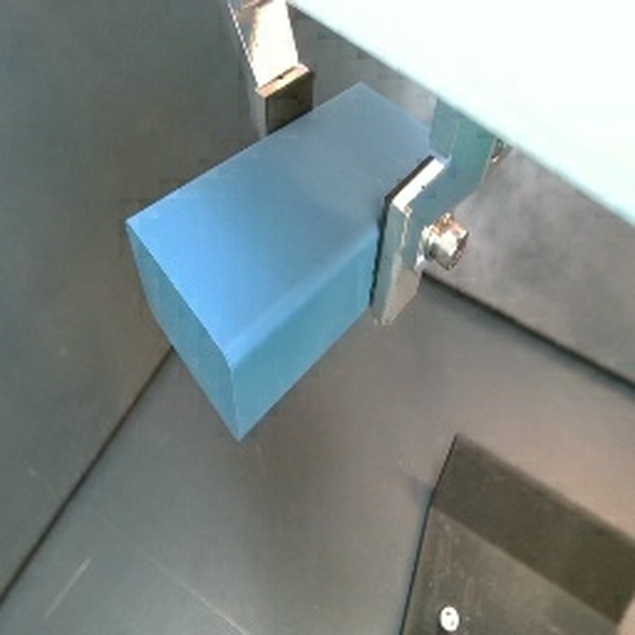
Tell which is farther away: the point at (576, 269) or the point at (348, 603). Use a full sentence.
Comparing how far the point at (576, 269) and the point at (348, 603) are from the camera, the farther is the point at (576, 269).
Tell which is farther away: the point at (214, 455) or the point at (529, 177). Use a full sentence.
Comparing how far the point at (214, 455) and the point at (529, 177) are from the camera, the farther is the point at (529, 177).
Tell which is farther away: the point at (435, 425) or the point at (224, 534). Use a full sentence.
Comparing how far the point at (435, 425) and the point at (224, 534) are from the camera, the farther is the point at (435, 425).
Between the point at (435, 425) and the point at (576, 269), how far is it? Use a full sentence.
The distance separating the point at (576, 269) and the point at (435, 425) is roughly 15.7 centimetres.
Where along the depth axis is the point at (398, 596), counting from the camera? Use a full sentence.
Looking through the camera, the point at (398, 596) is about 23.7 centimetres away.
